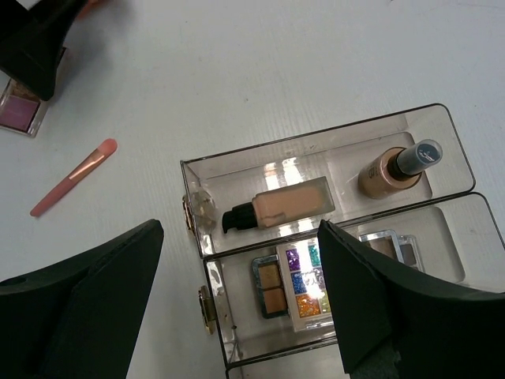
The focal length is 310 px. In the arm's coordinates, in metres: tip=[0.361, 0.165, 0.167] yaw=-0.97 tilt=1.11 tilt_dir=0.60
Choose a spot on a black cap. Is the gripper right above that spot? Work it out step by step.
Black cap: pixel (241, 217)
Where the gripper would land: (245, 242)
Gap right in the picture ≈ -0.004 m
Gap up in the picture ≈ 0.024 m
Picture right, in the arm's axes = (cos(yaw), sin(yaw)) = (cos(-0.97), sin(-0.97)) = (0.565, -0.825)
Picture up, in the arm's axes = (-sin(yaw), cos(yaw)) = (0.825, 0.565)
Move = gap right · picture right + gap up · picture up = -0.004 · (0.565, -0.825) + 0.024 · (0.825, 0.565) = (0.018, 0.017) m
Goal = tip + move = (0.361, 0.165) + (0.018, 0.017) = (0.379, 0.182) m
Length of the move = √(0.018² + 0.017²) = 0.025 m
Lined up (within 0.02 m)? 0.025 ≥ 0.02, so no
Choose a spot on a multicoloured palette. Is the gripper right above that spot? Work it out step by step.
Multicoloured palette: pixel (298, 257)
Where the gripper would land: (245, 242)
Gap right in the picture ≈ 0.045 m
Gap up in the picture ≈ -0.010 m
Picture right, in the arm's axes = (cos(yaw), sin(yaw)) = (cos(-0.97), sin(-0.97)) = (0.565, -0.825)
Picture up, in the arm's axes = (-sin(yaw), cos(yaw)) = (0.825, 0.565)
Move = gap right · picture right + gap up · picture up = 0.045 · (0.565, -0.825) + (-0.010) · (0.825, 0.565) = (0.017, -0.043) m
Goal = tip + move = (0.361, 0.165) + (0.017, -0.043) = (0.378, 0.122) m
Length of the move = √(0.017² + (-0.043)²) = 0.046 m
Lined up (within 0.02 m)? 0.046 ≥ 0.02, so no
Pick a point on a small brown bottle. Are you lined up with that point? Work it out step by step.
Small brown bottle: pixel (397, 170)
Where the gripper would land: (245, 242)
Gap right in the picture ≈ 0.119 m
Gap up in the picture ≈ 0.055 m
Picture right, in the arm's axes = (cos(yaw), sin(yaw)) = (cos(-0.97), sin(-0.97)) = (0.565, -0.825)
Picture up, in the arm's axes = (-sin(yaw), cos(yaw)) = (0.825, 0.565)
Move = gap right · picture right + gap up · picture up = 0.119 · (0.565, -0.825) + 0.055 · (0.825, 0.565) = (0.113, -0.067) m
Goal = tip + move = (0.361, 0.165) + (0.113, -0.067) = (0.474, 0.098) m
Length of the move = √(0.113² + (-0.067)²) = 0.131 m
Lined up (within 0.02 m)? 0.131 ≥ 0.02, so no
